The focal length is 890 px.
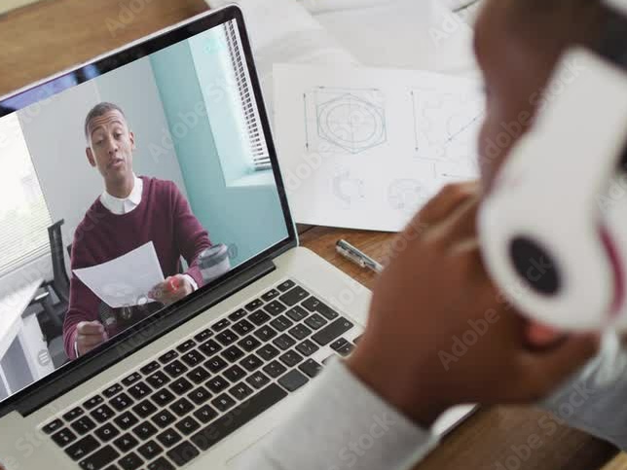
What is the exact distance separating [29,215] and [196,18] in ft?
0.69

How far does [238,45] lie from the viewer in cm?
75

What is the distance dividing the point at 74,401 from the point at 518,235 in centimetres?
48

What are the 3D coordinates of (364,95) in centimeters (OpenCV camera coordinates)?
(5, -15, 93)

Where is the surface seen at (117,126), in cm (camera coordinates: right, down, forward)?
(-16, -9, 70)

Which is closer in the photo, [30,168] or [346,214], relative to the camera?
[30,168]

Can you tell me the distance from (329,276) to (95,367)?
0.72 feet

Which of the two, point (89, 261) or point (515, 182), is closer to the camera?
point (515, 182)

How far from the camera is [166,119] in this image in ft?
2.38

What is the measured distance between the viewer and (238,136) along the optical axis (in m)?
0.76

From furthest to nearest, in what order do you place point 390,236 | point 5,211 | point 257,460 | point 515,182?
point 390,236, point 5,211, point 257,460, point 515,182

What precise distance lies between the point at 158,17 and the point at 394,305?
76 cm

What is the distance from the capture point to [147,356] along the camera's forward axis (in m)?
0.72

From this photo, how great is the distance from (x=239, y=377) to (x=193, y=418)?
2.1 inches

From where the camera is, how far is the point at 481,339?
40 cm

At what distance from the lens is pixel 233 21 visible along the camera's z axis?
2.43 feet

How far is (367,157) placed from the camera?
899 mm

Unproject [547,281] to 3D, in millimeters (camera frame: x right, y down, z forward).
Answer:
(79, 16, 307)

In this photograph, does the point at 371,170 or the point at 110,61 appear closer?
the point at 110,61

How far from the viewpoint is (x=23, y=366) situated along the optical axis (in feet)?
2.20

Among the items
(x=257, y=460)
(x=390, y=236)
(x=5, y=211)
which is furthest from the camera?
(x=390, y=236)

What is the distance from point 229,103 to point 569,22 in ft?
1.58

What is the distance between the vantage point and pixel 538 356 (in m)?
0.39
